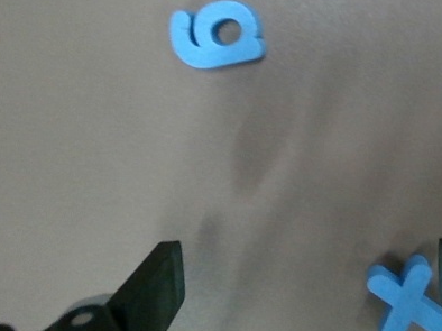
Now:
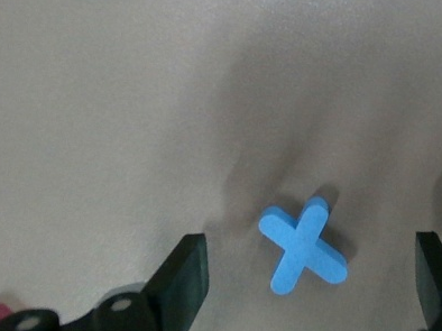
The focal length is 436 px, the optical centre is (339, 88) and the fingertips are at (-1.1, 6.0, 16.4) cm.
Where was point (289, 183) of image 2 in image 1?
[391, 244]
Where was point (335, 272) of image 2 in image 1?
[439, 324]
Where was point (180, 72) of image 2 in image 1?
[290, 146]
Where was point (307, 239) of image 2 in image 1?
[413, 296]
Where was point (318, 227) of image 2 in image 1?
[422, 284]
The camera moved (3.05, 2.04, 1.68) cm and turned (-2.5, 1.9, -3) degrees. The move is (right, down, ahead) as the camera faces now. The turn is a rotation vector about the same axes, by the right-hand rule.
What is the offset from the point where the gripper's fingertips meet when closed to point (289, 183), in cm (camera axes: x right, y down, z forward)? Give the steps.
In image 1: (391, 244)
Lens distortion: small
Without the rotation = (391, 244) rotated by (2.5, -1.9, 3) degrees = (368, 224)
Shift in x = 368 - 289 = 79 px
Pixels from centre = 368 - 339 = 29 px
Depth = (focal length * move right - pixels from centre * move ahead) / shift = (436 * 3.05 - 29 * 1.68) / 79 = (1329.8 - 48.72) / 79 = 1281.08 / 79 = 16.2 cm
Right of the camera = (x - centre x) * depth / focal length = (289 - 339) * 16.2 / 436 = -1.9 cm
Down from the camera = (y - centre y) * depth / focal length = (183 - 88) * 16.2 / 436 = 3.5 cm
Offset = (right, down, depth) - fingertips = (-1.9, 3.5, 16.2) - (-1.1, 6.0, 16.4) = (-0.8, -2.5, -0.2) cm
Between the fingers? no
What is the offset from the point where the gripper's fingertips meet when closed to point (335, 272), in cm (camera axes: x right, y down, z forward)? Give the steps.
In image 1: (439, 324)
Lens distortion: small
Without the rotation = (439, 324) rotated by (2.5, -1.9, 3) degrees = (410, 303)
Shift in x = 410 - 335 = 75 px
Pixels from centre = 410 - 339 = 71 px
Depth = (focal length * move right - pixels from centre * move ahead) / shift = (436 * 3.05 - 71 * 1.68) / 75 = (1329.8 - 119.28) / 75 = 1210.52 / 75 = 16.1 cm
Right of the camera = (x - centre x) * depth / focal length = (335 - 339) * 16.1 / 436 = -0.1 cm
Down from the camera = (y - centre y) * depth / focal length = (272 - 88) * 16.1 / 436 = 6.8 cm
Offset = (right, down, depth) - fingertips = (-0.1, 6.8, 16.1) - (-1.1, 6.0, 16.4) = (1.0, 0.8, -0.3) cm
Between the fingers? yes
